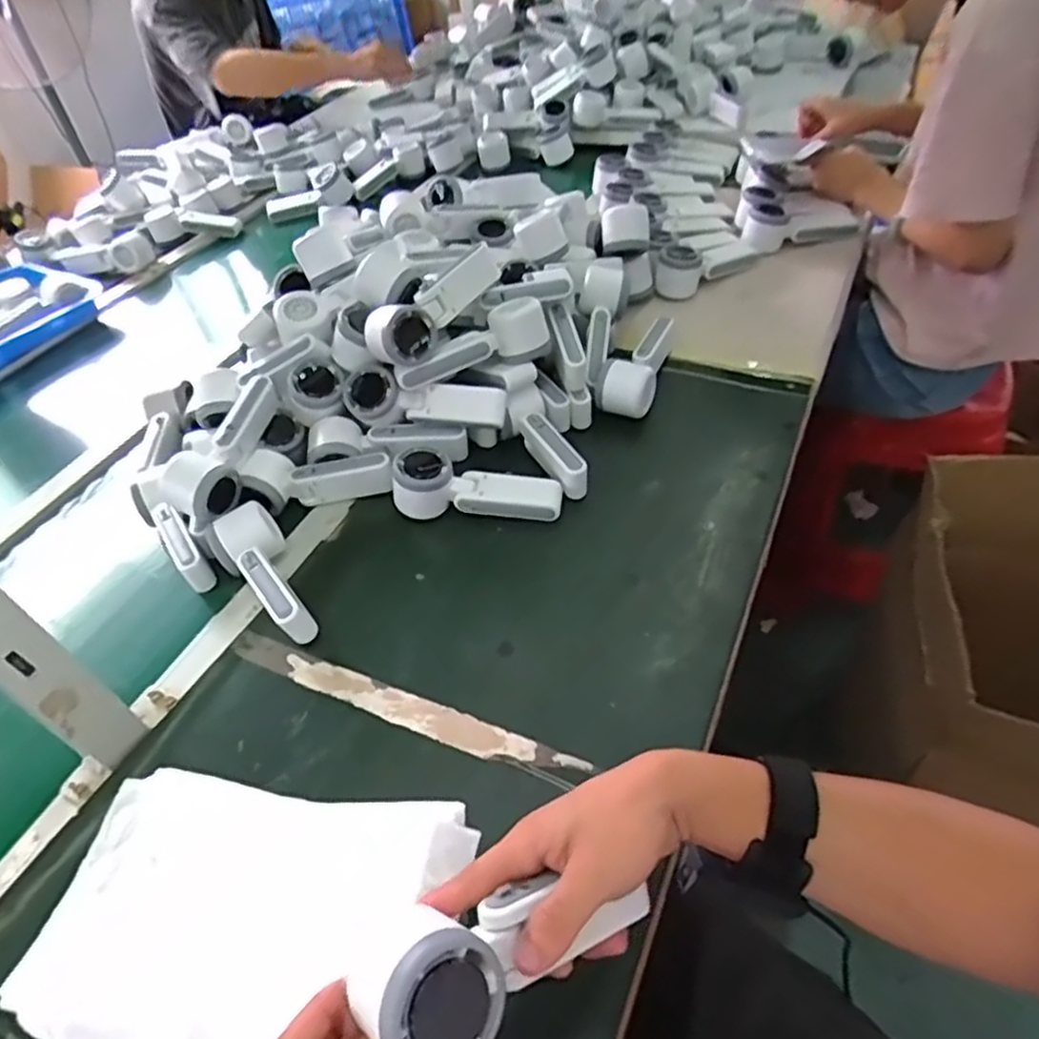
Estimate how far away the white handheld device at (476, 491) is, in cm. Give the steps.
Endpoints: (392, 485), (561, 488)
True size ≈ 16.5 cm
Apparent size = √((561 - 392)² + (488 - 485)²) = 169 px
Focal length ≈ 700 px
Depth = focal length · true size / apparent size = 700 · 16.5 / 169 = 68.3 cm
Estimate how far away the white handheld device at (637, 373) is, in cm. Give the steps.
Endpoints: (606, 309), (606, 412)
True size ≈ 11.9 cm
Apparent size = 412 - 309 = 103 px
Depth = focal length · true size / apparent size = 700 · 11.9 / 103 = 80.9 cm
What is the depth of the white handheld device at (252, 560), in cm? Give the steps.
Endpoints: (232, 510), (317, 635)
True size ≈ 13.9 cm
Apparent size = √((317 - 232)² + (635 - 510)²) = 151 px
Depth = focal length · true size / apparent size = 700 · 13.9 / 151 = 64.4 cm
